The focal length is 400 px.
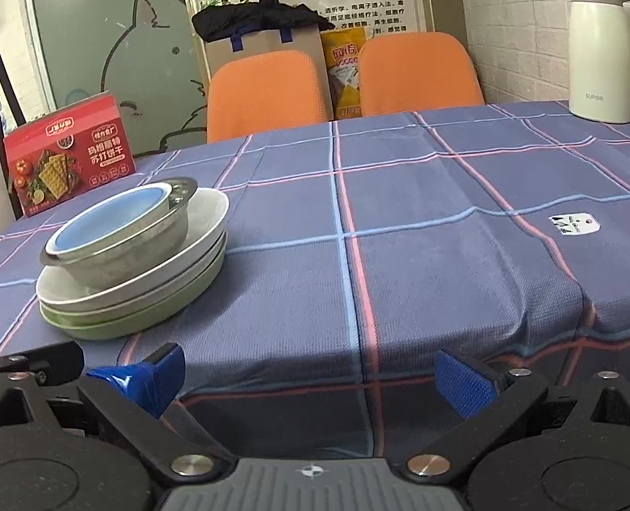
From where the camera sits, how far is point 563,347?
21.4cm

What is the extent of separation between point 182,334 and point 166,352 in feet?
0.453

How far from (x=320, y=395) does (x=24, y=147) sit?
659 mm

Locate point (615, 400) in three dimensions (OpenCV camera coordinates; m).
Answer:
(0.071, 0.035, 0.071)

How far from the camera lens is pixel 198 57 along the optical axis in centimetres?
146.8

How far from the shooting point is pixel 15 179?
1.803 ft

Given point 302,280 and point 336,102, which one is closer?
point 302,280

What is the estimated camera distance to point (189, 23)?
142.0cm

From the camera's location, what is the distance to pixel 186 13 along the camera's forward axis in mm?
1396

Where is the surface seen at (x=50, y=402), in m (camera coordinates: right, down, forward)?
(-0.060, 0.033, 0.072)

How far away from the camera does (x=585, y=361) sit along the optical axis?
0.216 m

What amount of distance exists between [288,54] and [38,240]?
0.861 metres

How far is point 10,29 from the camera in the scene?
1.361m

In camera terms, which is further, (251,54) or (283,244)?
(251,54)

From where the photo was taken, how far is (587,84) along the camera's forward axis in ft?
1.687

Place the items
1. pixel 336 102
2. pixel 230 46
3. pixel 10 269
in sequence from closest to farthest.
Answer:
pixel 10 269 → pixel 230 46 → pixel 336 102

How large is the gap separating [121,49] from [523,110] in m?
1.634

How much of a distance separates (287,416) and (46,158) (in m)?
0.619

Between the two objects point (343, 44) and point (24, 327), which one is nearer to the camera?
point (24, 327)

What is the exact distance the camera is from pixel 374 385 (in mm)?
227

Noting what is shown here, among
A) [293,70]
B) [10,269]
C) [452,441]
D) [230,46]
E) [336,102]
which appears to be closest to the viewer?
[452,441]

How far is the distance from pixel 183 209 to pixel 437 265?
18.5cm

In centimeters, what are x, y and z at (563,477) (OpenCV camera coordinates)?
(3.8, 3.5, 4.7)
